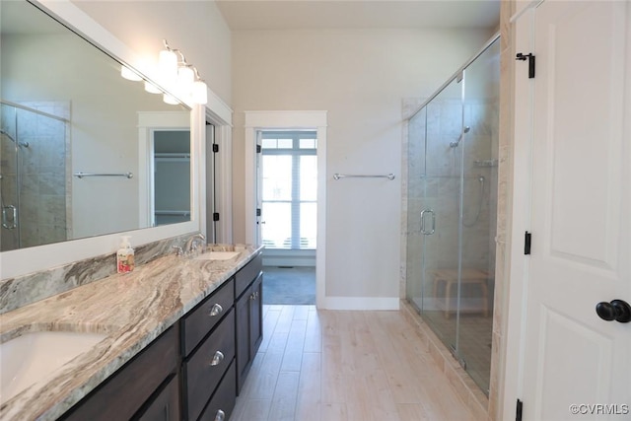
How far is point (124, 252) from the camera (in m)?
1.343
